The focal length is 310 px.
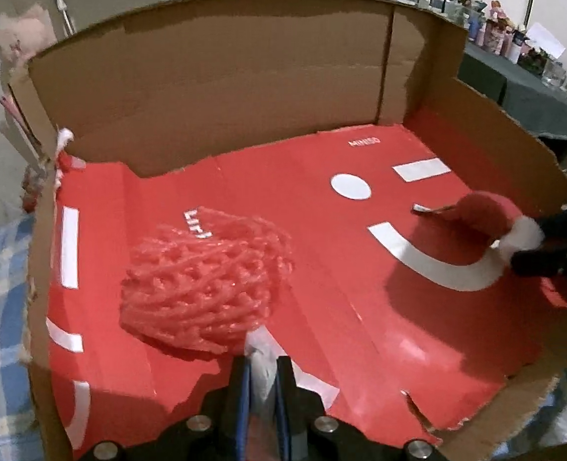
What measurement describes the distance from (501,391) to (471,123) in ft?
0.799

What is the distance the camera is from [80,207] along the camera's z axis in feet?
0.536

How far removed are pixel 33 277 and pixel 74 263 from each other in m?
0.041

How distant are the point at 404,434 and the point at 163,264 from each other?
0.140 metres

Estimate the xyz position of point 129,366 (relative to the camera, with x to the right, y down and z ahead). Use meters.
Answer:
(-0.071, 0.060, 0.117)

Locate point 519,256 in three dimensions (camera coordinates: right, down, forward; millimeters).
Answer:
(150, 8, 152)

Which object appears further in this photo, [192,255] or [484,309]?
[484,309]

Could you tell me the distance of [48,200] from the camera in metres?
0.130

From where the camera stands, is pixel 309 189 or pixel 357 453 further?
pixel 309 189

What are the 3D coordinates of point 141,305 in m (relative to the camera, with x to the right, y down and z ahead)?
(-0.063, 0.032, 0.123)

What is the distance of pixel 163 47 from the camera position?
167 mm

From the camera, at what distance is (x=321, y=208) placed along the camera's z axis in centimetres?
21.3

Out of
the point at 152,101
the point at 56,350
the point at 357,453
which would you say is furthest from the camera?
the point at 152,101

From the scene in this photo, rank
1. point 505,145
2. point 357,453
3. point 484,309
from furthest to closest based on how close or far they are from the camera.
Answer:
point 505,145
point 484,309
point 357,453

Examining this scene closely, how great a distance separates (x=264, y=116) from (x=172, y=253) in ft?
0.529

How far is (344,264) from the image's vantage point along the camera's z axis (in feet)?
0.596

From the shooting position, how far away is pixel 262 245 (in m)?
0.126

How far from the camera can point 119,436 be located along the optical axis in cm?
9.2

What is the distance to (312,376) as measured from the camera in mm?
130

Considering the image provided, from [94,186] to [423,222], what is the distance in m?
0.237

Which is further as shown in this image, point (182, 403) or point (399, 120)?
point (399, 120)

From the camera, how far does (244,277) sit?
0.120m

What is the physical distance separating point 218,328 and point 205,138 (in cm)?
16.7
